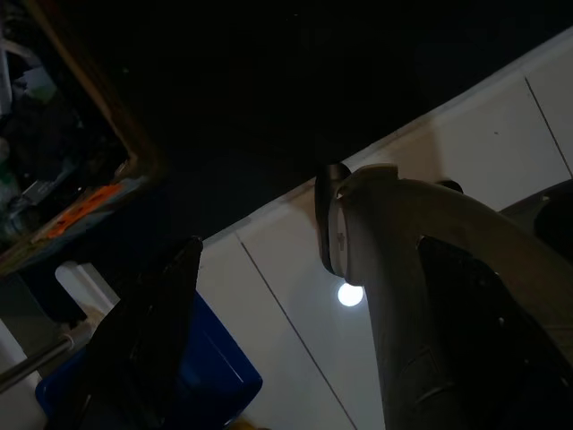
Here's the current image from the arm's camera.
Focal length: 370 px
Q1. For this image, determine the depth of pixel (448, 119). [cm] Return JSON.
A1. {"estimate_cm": 62.3}

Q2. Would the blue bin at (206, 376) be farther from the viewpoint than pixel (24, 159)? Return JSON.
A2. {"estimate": true}

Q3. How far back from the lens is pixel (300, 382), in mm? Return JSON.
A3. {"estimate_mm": 688}

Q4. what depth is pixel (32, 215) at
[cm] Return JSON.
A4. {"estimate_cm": 53.4}

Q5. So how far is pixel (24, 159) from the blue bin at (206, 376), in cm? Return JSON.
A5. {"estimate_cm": 46.9}

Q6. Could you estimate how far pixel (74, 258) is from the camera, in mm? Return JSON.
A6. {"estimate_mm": 648}

